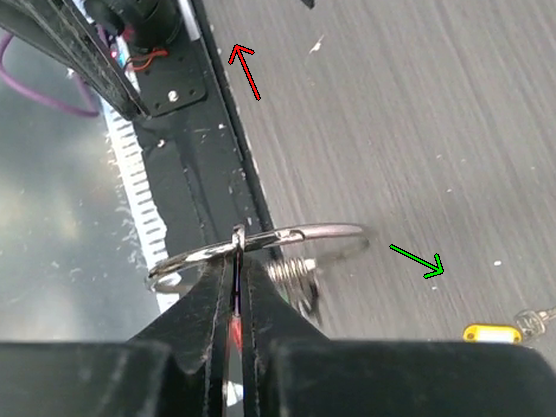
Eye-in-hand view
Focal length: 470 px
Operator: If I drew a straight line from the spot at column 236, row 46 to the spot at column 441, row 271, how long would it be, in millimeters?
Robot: 310 mm.
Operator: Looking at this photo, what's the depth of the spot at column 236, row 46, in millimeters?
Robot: 496 mm.
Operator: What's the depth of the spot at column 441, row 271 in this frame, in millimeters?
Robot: 451 mm.
